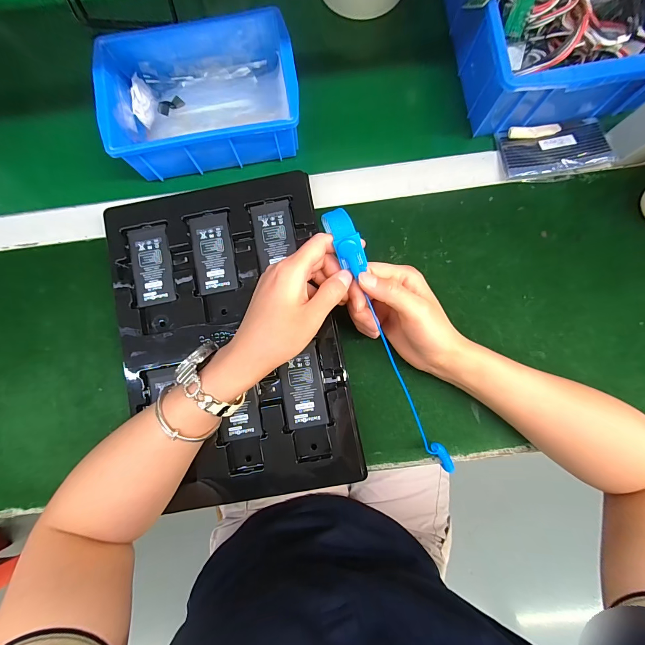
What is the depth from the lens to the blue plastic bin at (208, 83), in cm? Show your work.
Opposite edges: (96, 115), (297, 79)
Actual span parallel to the image plane ≈ 22.8 cm
Span in pixels = √((297 − 96)² + (115 − 79)²) = 204 px
Focal length ≈ 310 px
Depth = focal length × actual span ÷ span in pixels = 310 × 22.8 ÷ 204 = 34.6 cm
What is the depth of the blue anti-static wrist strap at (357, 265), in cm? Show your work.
Opposite edges: (334, 209), (448, 473)
Actual span parallel to the image plane ≈ 27.0 cm
Span in pixels = √((448 − 334)² + (473 − 209)²) = 288 px
Depth = focal length × actual span ÷ span in pixels = 310 × 27.0 ÷ 288 = 29.1 cm
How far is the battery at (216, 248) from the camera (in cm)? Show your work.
Opposite edges: (208, 214), (219, 292)
Actual span parallel to the image plane ≈ 8.7 cm
Span in pixels = √((219 − 208)² + (292 − 214)²) = 79 px
Depth = focal length × actual span ÷ span in pixels = 310 × 8.7 ÷ 79 = 34.1 cm
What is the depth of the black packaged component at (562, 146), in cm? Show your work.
Opposite edges: (500, 161), (608, 141)
Actual span parallel to the image plane ≈ 12.4 cm
Span in pixels = √((608 − 500)² + (161 − 141)²) = 110 px
Depth = focal length × actual span ÷ span in pixels = 310 × 12.4 ÷ 110 = 34.9 cm
